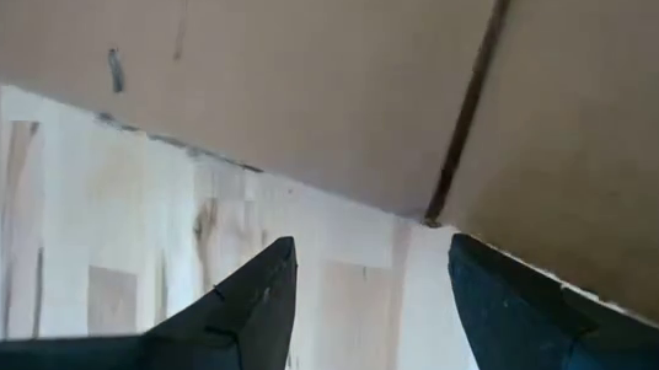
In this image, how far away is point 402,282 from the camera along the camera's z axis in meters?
0.219

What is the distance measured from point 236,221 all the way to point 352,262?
0.258 ft

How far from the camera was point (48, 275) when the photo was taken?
30.5 centimetres

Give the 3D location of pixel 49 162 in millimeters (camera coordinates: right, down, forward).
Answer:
(-210, -16, 301)

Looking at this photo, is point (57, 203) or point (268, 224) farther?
point (57, 203)

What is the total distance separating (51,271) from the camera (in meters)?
0.304

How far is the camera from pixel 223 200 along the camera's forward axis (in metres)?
0.255

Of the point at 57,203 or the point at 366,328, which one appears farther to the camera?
the point at 57,203

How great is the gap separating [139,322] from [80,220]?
87 mm

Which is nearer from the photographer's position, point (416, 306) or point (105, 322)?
point (416, 306)

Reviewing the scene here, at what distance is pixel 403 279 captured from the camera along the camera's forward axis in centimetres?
21.8

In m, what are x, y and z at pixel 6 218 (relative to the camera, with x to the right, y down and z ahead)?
(-0.255, 0.026, 0.317)

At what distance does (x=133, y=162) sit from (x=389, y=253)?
0.186 meters

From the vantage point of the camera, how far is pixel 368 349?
0.226 metres

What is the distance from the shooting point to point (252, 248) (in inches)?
9.78

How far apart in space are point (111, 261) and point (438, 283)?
22.8 cm

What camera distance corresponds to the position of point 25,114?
1.008 feet

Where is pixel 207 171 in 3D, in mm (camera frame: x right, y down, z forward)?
(-79, -9, 258)

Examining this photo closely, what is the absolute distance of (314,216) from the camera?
0.771 feet

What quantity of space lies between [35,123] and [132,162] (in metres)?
0.096

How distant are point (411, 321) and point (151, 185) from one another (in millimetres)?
191
